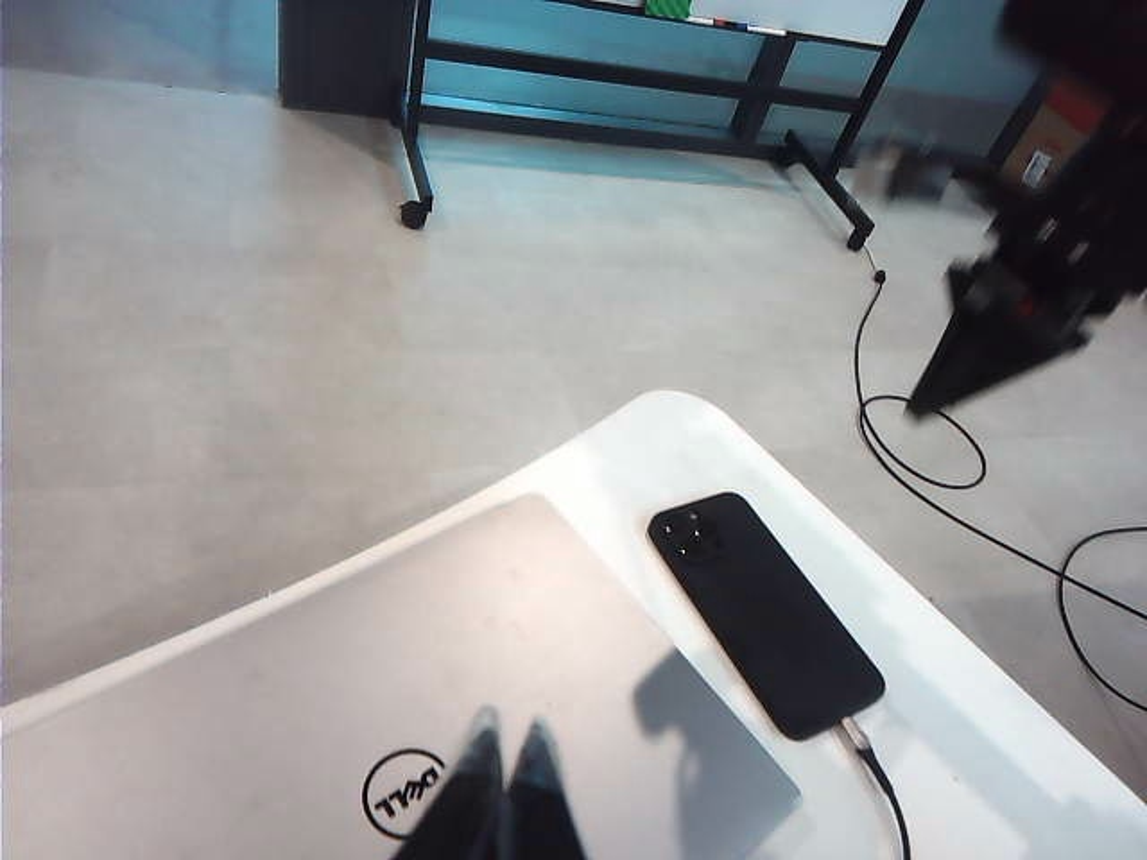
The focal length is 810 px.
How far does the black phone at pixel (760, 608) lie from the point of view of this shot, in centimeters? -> about 49.4 centimeters
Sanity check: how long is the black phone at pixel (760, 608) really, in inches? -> about 6.4 inches
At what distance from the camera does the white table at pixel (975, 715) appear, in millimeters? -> about 498 millimeters
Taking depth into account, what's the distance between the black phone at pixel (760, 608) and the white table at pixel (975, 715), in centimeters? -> about 14.7 centimeters
